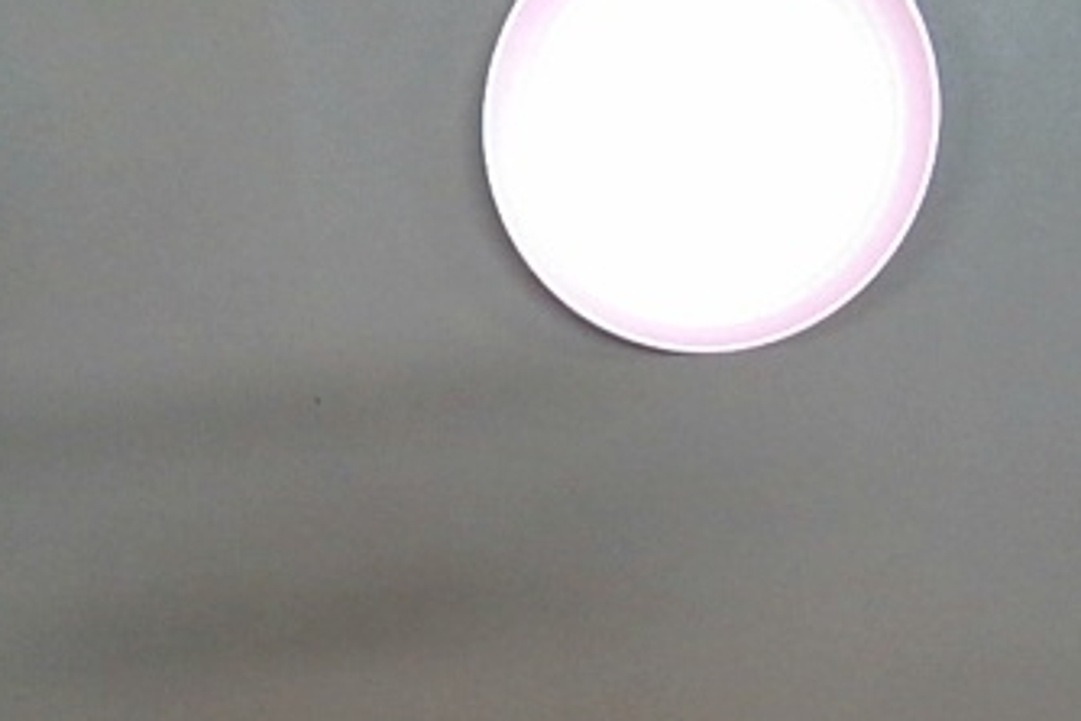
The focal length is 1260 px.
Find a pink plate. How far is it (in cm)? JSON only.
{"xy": [710, 92], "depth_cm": 55.2}
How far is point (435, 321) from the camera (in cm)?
59.2
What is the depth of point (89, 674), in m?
0.648
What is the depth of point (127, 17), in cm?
56.7
